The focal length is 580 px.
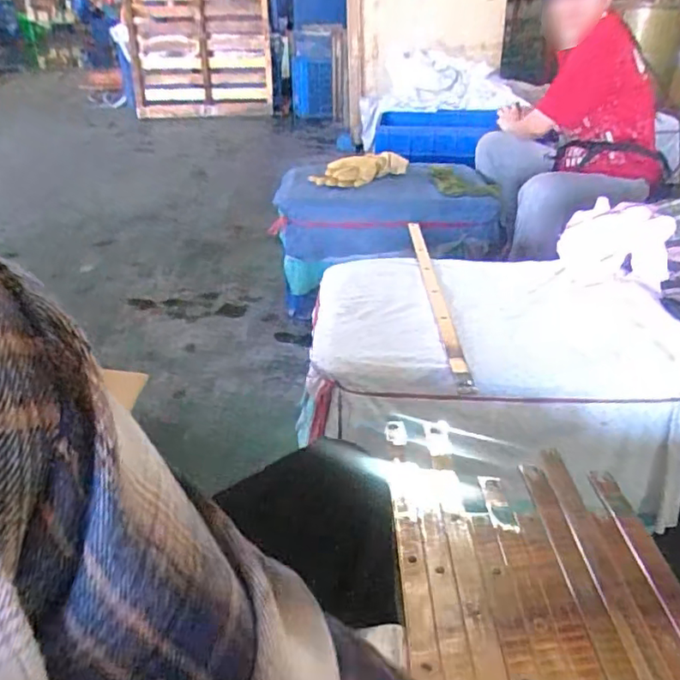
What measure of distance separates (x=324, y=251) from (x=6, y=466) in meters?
1.481

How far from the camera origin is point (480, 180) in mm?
1763

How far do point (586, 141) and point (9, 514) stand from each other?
1797mm

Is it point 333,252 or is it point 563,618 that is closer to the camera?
point 563,618

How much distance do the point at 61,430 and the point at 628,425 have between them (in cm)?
88.2

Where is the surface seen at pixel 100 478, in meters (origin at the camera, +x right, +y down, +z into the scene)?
(-0.085, 0.049, 0.207)

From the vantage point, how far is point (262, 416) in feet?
4.739

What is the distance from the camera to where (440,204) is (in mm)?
1637

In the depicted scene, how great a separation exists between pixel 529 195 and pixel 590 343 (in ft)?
2.502

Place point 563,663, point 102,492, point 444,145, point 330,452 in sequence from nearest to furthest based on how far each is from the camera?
point 102,492, point 563,663, point 330,452, point 444,145

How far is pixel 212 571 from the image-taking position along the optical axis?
0.844 ft

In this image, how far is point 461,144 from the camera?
8.201 ft

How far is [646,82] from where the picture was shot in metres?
1.532

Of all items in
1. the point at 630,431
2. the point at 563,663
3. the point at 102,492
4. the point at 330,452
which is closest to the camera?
the point at 102,492

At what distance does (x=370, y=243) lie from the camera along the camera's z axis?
158.9cm

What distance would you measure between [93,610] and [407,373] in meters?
0.673

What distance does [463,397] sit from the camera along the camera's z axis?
860mm

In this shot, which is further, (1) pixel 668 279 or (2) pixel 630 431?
(1) pixel 668 279

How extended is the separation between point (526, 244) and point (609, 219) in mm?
480

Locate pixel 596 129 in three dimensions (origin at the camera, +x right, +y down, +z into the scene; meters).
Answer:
(0.722, -0.592, 1.637)

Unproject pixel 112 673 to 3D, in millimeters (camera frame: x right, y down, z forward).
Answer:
(-85, 125, 217)

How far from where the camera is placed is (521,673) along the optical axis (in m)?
0.467

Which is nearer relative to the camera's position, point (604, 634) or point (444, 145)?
point (604, 634)
